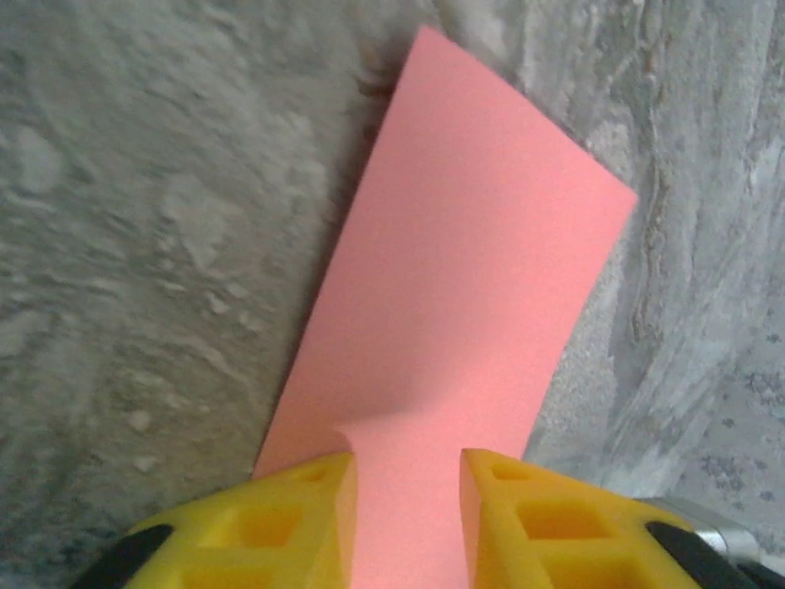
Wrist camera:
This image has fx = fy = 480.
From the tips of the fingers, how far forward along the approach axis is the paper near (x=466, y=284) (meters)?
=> 0.018 metres
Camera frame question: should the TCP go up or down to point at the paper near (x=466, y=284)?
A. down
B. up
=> B
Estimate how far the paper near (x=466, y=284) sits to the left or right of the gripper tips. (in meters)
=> Right 0.012 metres
